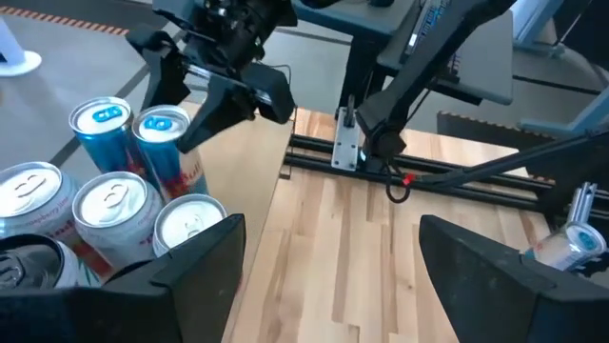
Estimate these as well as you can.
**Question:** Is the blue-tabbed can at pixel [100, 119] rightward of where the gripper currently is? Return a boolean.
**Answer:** false

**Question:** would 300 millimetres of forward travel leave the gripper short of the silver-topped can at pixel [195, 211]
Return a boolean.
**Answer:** false

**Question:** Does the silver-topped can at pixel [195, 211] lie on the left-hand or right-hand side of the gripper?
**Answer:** left

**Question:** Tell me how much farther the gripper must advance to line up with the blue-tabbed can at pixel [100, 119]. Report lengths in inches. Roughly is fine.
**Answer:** 7 inches

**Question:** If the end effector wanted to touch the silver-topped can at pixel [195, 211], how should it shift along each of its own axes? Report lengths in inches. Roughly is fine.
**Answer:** left by 4 inches, down by 2 inches, forward by 5 inches

